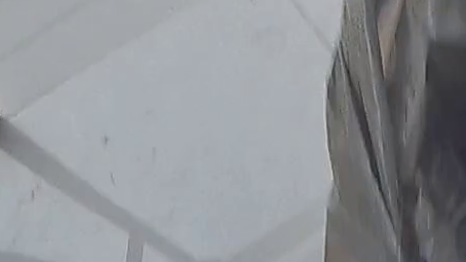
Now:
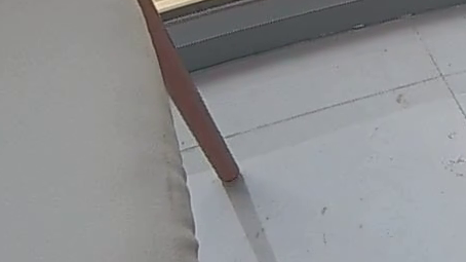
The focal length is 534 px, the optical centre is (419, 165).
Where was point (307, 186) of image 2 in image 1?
[79, 113]
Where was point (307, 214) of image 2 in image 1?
[85, 151]
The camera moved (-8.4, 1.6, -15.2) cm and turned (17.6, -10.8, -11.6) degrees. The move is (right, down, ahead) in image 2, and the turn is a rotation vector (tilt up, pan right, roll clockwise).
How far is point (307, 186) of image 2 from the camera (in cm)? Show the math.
Match in image 1: (79, 113)
Lens distortion: too large to triangulate
Depth by eye ≈ 63.1 cm
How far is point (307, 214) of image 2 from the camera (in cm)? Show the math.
Match in image 1: (85, 151)
Lens distortion: too large to triangulate
Depth by eye ≈ 61.0 cm
